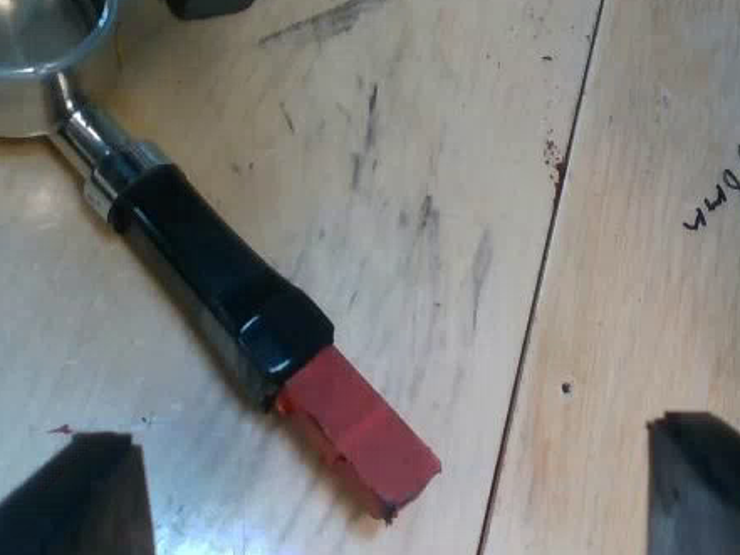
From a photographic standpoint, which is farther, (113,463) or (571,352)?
(571,352)

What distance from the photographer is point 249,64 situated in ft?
1.13

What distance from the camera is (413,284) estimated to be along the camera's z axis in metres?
0.33

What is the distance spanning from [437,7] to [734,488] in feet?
1.01

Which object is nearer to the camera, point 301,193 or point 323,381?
point 323,381

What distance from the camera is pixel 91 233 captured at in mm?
304

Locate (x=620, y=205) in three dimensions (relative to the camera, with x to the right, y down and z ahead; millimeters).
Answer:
(89, -26, 363)

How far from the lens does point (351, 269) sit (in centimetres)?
32.3

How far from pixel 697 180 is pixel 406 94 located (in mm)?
113

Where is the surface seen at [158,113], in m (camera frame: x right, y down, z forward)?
(-0.068, -0.053, 0.327)

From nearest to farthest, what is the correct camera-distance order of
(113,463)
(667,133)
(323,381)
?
(113,463) → (323,381) → (667,133)

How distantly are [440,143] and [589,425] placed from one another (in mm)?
108

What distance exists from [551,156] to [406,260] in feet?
0.24

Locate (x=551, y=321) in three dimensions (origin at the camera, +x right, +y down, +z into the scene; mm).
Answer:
(60, 14, 335)

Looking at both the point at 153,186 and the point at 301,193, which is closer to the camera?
the point at 153,186

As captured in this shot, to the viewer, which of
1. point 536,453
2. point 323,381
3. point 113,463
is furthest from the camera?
point 536,453

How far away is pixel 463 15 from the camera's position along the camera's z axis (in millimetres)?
380

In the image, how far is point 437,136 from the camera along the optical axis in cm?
35.4

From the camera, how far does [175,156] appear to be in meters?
0.32

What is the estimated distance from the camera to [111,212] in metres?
0.29

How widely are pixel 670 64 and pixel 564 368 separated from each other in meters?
0.14

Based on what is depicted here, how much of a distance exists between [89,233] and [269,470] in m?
0.09

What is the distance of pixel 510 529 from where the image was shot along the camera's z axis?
30.2 cm
